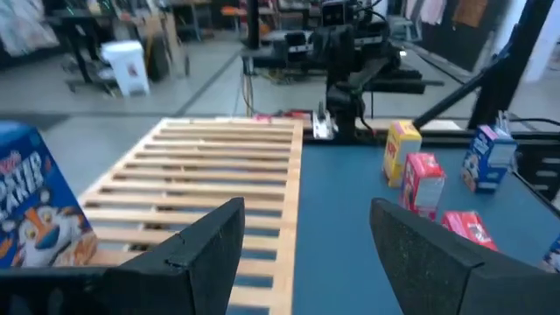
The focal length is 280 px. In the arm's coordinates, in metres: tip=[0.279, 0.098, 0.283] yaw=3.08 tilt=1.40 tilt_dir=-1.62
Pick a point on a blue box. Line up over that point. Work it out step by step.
Blue box: at (39, 210)
Where the gripper would land: below the picture
Offset right in the picture ≈ -0.189 m
Offset up in the picture ≈ 0.070 m
Picture right, in the arm's axes = (cos(yaw), sin(yaw)) = (cos(3.08), sin(3.08)) = (-0.998, 0.062)
Picture up, in the arm's axes = (-sin(yaw), cos(yaw)) = (-0.062, -0.998)
Move = offset right · picture right + offset up · picture up = -0.189 · (-0.998, 0.062) + 0.070 · (-0.062, -0.998) = (0.184, -0.082) m
New position = tip + move = (0.279, 0.098) + (0.184, -0.082) = (0.463, 0.016) m
Length of the move = √(0.184² + (-0.082)²) = 0.201 m
Lined up before moving (within 0.02 m)? 0.201 ≥ 0.02, so no
